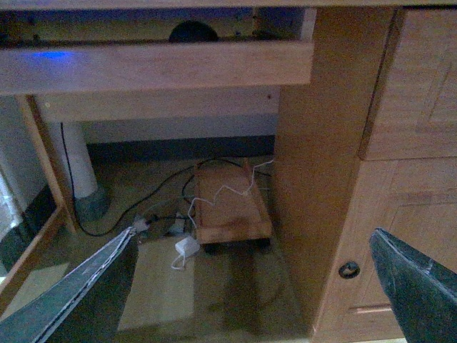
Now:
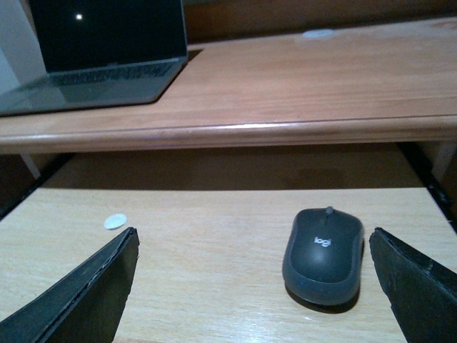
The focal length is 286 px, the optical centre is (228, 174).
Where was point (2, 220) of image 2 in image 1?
out of view
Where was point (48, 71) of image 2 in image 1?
out of view
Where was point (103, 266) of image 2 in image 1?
on the gripper
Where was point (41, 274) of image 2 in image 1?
out of view
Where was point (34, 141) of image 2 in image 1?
out of view
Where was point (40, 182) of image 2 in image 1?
out of view
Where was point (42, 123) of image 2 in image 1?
out of view
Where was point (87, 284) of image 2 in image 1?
on the gripper
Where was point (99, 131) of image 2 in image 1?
out of view
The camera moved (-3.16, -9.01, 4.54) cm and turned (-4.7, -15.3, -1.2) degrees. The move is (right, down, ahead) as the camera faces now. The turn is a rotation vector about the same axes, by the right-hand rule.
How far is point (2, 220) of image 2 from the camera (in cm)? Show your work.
In image 1: out of view, so can't triangulate
Depth: about 36.5 cm
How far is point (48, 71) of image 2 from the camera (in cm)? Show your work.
In image 1: out of view, so can't triangulate
Depth: about 60.9 cm
